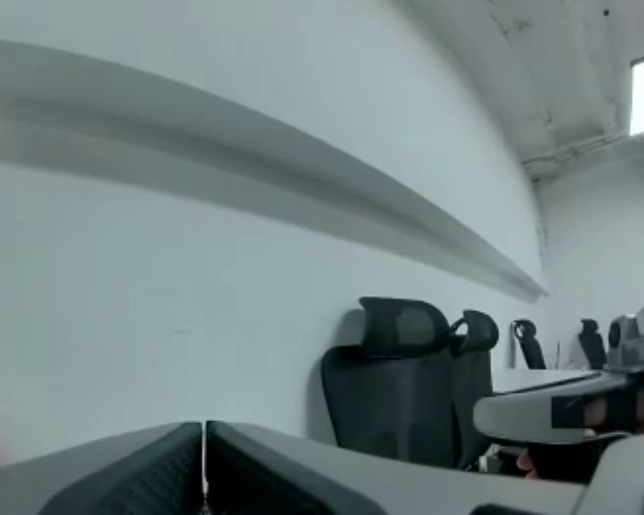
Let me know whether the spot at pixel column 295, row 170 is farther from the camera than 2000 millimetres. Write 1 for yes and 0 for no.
0
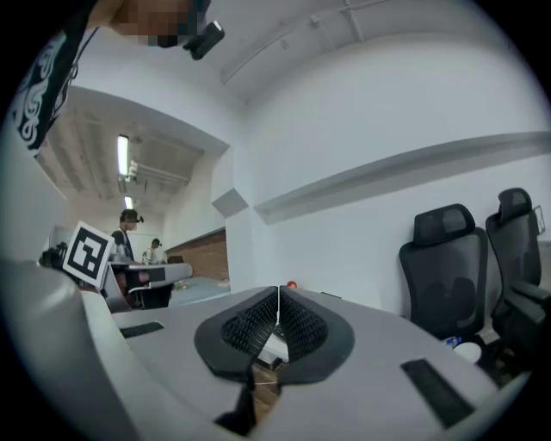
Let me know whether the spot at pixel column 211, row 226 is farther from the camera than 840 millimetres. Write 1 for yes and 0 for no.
1
